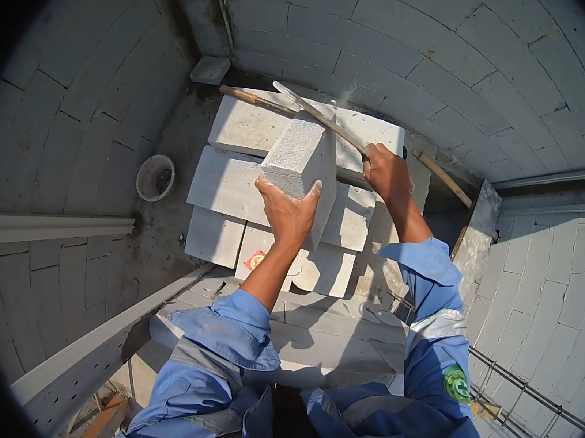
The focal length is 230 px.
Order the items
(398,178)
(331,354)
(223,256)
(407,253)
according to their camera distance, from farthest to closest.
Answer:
(223,256) > (331,354) > (398,178) > (407,253)

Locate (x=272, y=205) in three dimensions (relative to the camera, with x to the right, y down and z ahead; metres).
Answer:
(-0.034, -0.023, 0.387)

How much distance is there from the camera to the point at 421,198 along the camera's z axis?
123.2cm

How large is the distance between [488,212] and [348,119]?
1310mm

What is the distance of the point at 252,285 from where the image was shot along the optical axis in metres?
0.344

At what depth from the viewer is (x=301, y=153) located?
1.170 ft

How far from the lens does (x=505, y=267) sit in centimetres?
99.7

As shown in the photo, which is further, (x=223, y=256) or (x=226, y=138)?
(x=223, y=256)

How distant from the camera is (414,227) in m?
0.370

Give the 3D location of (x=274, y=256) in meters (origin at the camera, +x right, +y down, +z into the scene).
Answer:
(-0.030, 0.062, 0.363)

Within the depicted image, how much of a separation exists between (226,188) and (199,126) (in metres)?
0.766

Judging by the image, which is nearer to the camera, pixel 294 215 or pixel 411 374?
pixel 411 374

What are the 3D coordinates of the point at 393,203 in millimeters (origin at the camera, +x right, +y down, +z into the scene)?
(196, -30, 405)

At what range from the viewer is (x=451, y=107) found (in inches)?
32.04

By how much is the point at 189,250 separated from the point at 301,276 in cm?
41.3

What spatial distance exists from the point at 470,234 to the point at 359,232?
3.302ft

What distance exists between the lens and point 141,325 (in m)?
0.341

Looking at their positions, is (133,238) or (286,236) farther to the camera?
(133,238)

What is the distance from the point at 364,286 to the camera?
3.972ft

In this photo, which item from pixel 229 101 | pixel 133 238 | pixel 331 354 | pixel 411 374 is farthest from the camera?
pixel 133 238

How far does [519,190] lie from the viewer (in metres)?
1.018

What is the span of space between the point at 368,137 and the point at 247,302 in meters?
0.572

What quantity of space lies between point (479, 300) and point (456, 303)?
4.901ft
